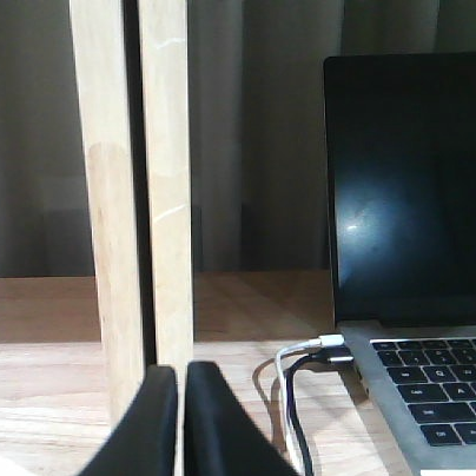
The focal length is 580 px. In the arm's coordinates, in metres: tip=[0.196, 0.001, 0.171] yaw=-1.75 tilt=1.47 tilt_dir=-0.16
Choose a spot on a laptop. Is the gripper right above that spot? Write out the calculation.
Laptop: at (449, 144)
Spot straight below the gripper: (180, 406)
Offset right in the image: about 0.213 m
Offset up in the image: about 0.364 m
Image right, in the arm's axes = (cos(yaw), sin(yaw)) = (cos(-1.75), sin(-1.75)) = (-0.178, -0.984)
Image up, in the arm's axes = (-sin(yaw), cos(yaw)) = (0.984, -0.178)
Move = offset right * image right + offset up * image up = 0.213 * (-0.178, -0.984) + 0.364 * (0.984, -0.178) = (0.320, -0.274) m
Target = tip + move = (0.196, 0.001) + (0.320, -0.274) = (0.516, -0.273) m
Length of the move = sqrt(0.320^2 + (-0.274)^2) = 0.421 m
Lined up (within 0.02 m)? 0.421 >= 0.02, so no
